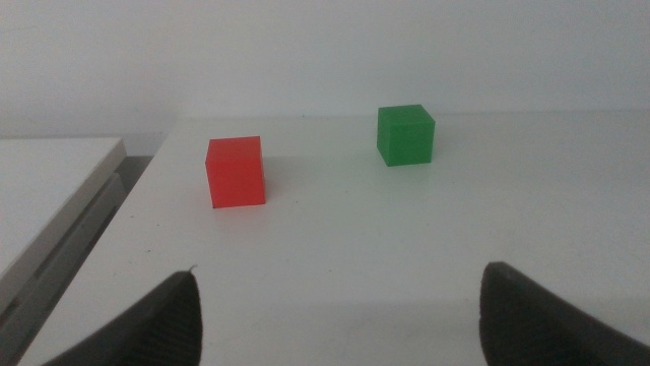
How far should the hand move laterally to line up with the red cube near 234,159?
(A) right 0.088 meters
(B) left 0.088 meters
B
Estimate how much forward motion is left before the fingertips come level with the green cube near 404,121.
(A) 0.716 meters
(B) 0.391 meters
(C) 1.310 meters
B
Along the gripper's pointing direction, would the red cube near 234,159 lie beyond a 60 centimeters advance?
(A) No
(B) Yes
A
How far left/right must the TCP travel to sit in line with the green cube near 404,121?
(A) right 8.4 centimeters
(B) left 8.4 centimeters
A
